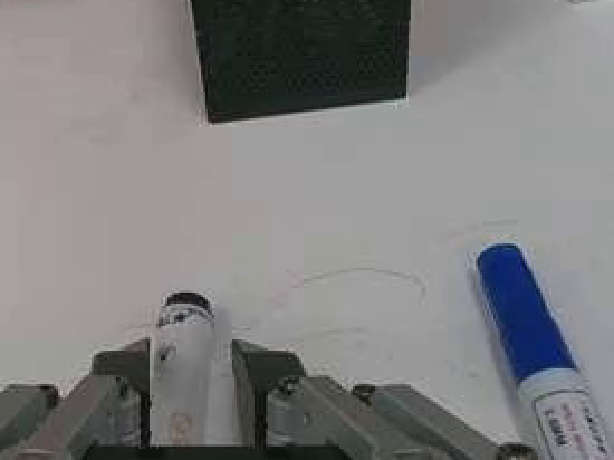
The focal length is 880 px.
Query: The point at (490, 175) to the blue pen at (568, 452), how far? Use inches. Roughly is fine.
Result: 4
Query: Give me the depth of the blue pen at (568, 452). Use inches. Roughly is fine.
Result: 8
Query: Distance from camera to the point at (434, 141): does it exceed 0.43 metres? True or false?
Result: False
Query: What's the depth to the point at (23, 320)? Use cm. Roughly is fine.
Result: 25
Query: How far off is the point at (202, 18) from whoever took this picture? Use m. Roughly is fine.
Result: 0.28
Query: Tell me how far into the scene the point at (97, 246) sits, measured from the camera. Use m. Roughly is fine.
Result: 0.27
